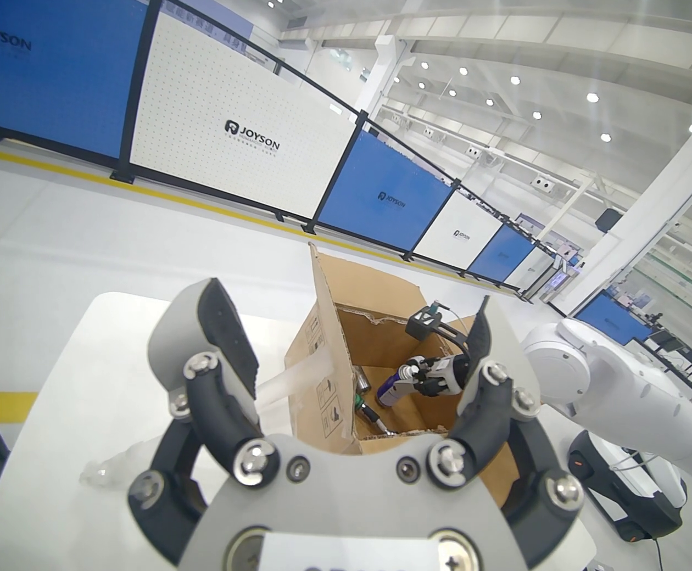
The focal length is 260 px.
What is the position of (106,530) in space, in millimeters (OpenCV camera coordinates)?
(-245, 249, 242)

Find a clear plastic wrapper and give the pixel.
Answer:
(114, 468)

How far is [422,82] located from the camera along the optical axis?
342.47 inches

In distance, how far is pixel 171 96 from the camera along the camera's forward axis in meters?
1.629

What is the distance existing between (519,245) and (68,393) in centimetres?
512.3

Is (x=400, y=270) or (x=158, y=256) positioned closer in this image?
(x=158, y=256)

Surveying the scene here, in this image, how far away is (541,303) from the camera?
5.692 meters

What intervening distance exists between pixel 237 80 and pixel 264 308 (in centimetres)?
153.5

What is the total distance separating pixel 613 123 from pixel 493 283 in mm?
5687

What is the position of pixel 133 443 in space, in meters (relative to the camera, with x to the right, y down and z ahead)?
(-0.262, 0.195, 0.311)

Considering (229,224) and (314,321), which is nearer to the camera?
(314,321)

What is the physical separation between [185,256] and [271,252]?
617 millimetres

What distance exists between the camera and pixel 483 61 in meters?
7.257

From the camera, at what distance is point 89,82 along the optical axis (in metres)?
1.415

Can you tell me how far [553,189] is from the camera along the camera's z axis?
7047 mm

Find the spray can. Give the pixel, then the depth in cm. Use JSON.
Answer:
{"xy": [394, 386], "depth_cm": 50.1}

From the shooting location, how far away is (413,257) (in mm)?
3642

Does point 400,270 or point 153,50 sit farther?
point 400,270

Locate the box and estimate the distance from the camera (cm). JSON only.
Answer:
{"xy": [328, 382], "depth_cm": 35.0}

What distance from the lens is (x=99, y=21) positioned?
124.7 cm
